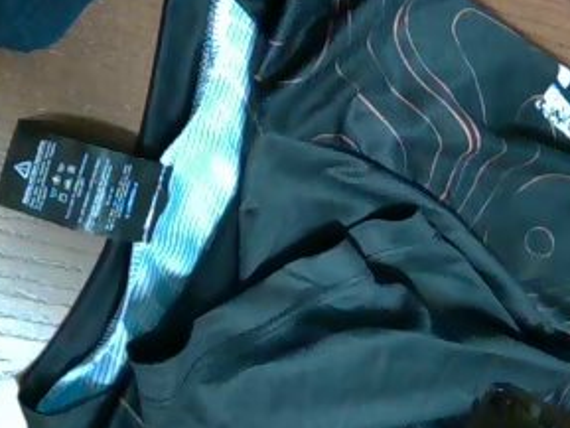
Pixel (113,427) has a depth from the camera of 231 mm.
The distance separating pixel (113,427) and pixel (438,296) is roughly 148 mm.
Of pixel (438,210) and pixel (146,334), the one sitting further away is pixel (438,210).
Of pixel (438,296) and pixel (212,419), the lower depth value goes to pixel (212,419).
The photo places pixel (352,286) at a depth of 260 mm.
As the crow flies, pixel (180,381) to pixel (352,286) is 77 mm.
